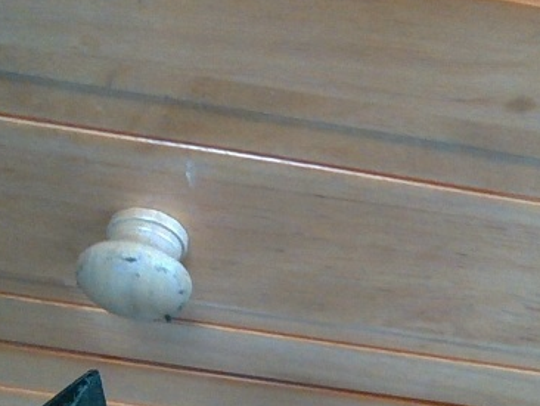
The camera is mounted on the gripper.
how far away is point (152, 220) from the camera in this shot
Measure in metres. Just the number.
0.133

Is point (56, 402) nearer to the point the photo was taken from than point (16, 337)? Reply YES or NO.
YES

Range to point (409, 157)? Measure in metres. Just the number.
0.115

